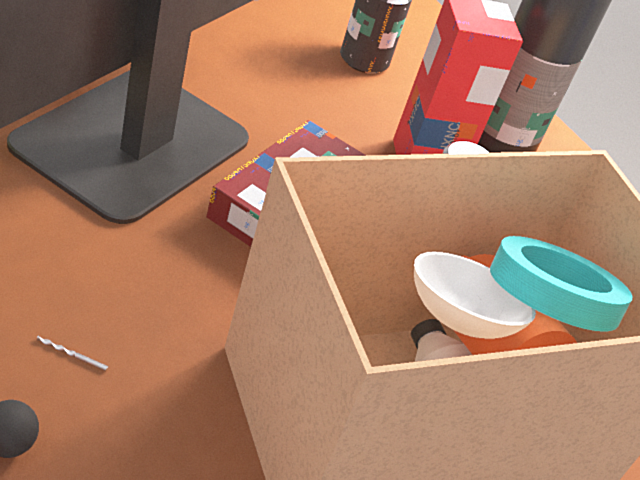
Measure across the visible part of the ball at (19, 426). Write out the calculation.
Actual size ~ 3.9 cm
Endpoints: (19, 401), (19, 455)
Size in pixels = 455 - 401 = 54 px
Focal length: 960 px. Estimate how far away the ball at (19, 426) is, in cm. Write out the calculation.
Distance = focal length * actual size / size in pixels = 960 * 3.9 / 54 = 69.3 cm
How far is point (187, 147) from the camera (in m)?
1.024
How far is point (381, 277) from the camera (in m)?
0.844
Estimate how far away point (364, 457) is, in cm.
65.4
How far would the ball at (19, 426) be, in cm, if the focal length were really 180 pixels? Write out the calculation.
Distance = focal length * actual size / size in pixels = 180 * 3.9 / 54 = 13.0 cm
